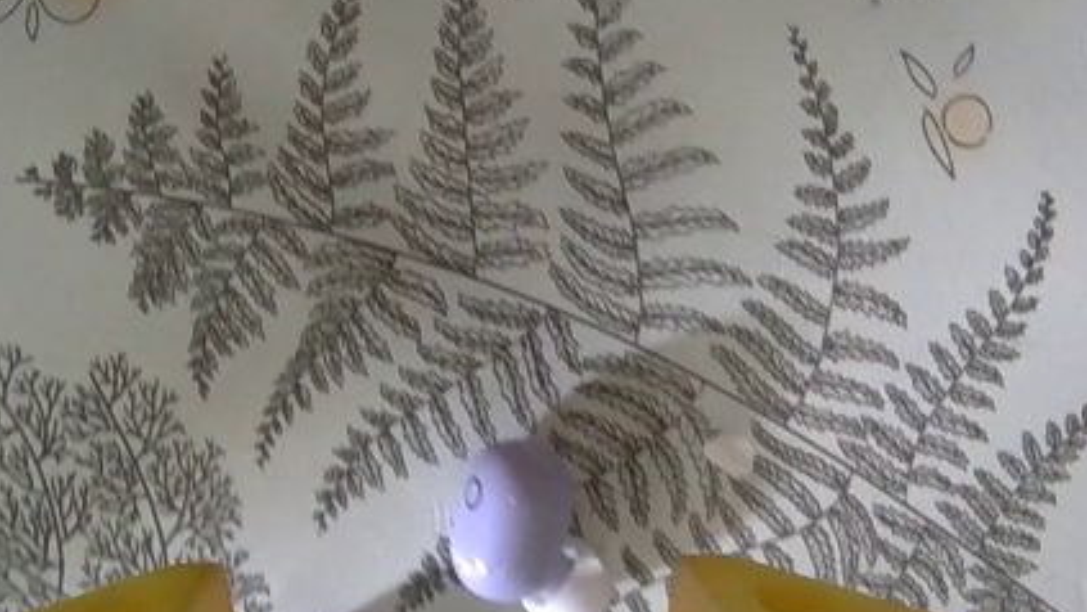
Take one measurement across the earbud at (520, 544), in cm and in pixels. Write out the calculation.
Physical size ≈ 1.6 cm
Edges: (455, 570), (568, 527)
Size in the image = sqrt((568 - 455)^2 + (570 - 527)^2) = 121 px
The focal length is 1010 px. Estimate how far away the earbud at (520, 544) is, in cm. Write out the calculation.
Distance = focal length * physical size / size in the image = 1010 * 1.6 / 121 = 13.4 cm
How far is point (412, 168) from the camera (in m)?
0.143
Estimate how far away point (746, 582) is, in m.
0.083
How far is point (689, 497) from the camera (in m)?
0.144
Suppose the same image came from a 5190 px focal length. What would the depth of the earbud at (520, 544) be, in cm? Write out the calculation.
Distance = focal length * physical size / size in the image = 5190 * 1.6 / 121 = 68.6 cm
